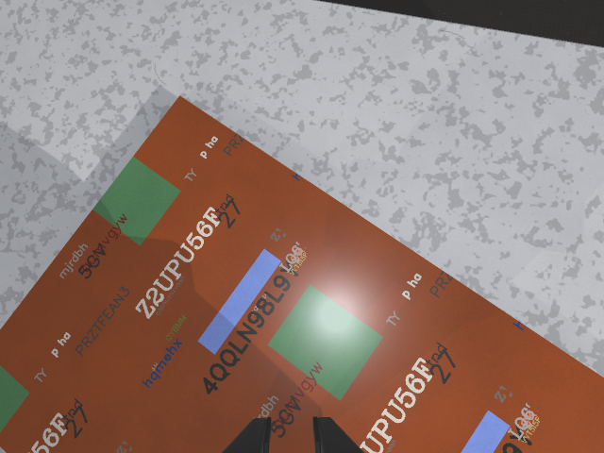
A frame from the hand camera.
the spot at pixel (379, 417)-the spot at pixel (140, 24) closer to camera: The spot at pixel (379, 417).
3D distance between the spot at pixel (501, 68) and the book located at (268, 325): 15.4 centimetres.
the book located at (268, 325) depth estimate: 16.6 centimetres.
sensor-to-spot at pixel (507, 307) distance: 16.7 centimetres.
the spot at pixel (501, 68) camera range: 18.4 centimetres.
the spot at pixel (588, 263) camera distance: 16.7 centimetres.
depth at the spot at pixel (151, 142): 18.5 centimetres.
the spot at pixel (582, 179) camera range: 17.2 centimetres.
